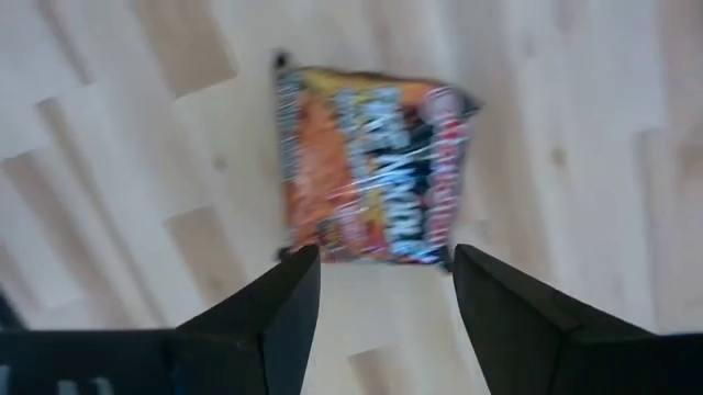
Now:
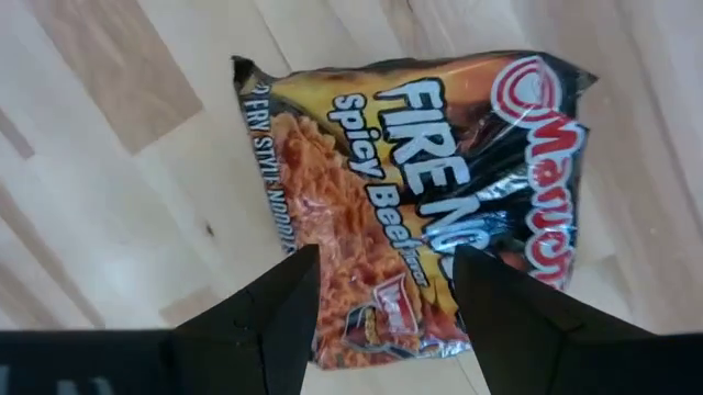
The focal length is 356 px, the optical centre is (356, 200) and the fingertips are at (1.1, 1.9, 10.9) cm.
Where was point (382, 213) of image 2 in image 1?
[351, 159]
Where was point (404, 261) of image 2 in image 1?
[359, 192]
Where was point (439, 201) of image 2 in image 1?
[387, 155]
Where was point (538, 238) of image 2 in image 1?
[436, 188]
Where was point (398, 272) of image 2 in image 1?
[354, 198]
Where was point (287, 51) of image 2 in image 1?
[307, 43]
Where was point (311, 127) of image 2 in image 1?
[320, 102]
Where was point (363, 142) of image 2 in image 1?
[347, 116]
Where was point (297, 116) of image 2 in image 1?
[313, 94]
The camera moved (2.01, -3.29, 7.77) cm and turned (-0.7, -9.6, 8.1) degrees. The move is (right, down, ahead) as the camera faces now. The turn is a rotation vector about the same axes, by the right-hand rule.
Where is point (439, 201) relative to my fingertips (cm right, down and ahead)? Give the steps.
In image 1: (387, 155)
Lens distortion: small
Corrected for the turn = (387, 155) rotated by (0.7, 9.6, -8.1) degrees = (441, 141)
Shift in y = 141 - 201 = -60 px
Pixels from centre = 141 - 200 = -59 px
Depth = (focal length · move down - pixels from centre · move ahead) / shift = (356 · (-3.29) - (-59) · 7.77) / (-60) = (-1171.24 - (-458.43)) / (-60) = -712.81 / (-60) = 11.9 cm
Right of the camera = (x - centre x) · depth / focal length = (439 - 356) · 11.9 / 356 = 2.8 cm
Down from the camera = (y - centre y) · depth / focal length = (201 - 200) · 11.9 / 356 = 0.0 cm
From the fingertips = (right, down, depth) - fingertips = (2.8, 0.0, 11.9) - (1.1, 1.9, 10.9) = (1.7, -1.9, 1.0) cm
Would the fingertips close on that exact spot? no
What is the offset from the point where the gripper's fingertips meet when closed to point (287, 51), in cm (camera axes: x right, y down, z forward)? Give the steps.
In image 1: (307, 43)
Lens distortion: small
Corrected for the turn = (307, 43) rotated by (0.7, 9.6, -8.1) degrees = (345, 44)
Shift in x = 345 - 287 = 58 px
Pixels from centre = 345 - 356 = -11 px
Depth = (focal length · move right - pixels from centre · move ahead) / shift = (356 · 2.01 - (-11) · 7.77) / 58 = (715.56 - (-85.47)) / 58 = 801.03 / 58 = 13.8 cm
Right of the camera = (x - centre x) · depth / focal length = (287 - 356) · 13.8 / 356 = -2.7 cm
Down from the camera = (y - centre y) · depth / focal length = (51 - 200) · 13.8 / 356 = -5.8 cm
From the fingertips = (right, down, depth) - fingertips = (-2.7, -5.8, 13.8) - (1.1, 1.9, 10.9) = (-3.8, -7.7, 2.9) cm
Would the fingertips close on that exact spot? no
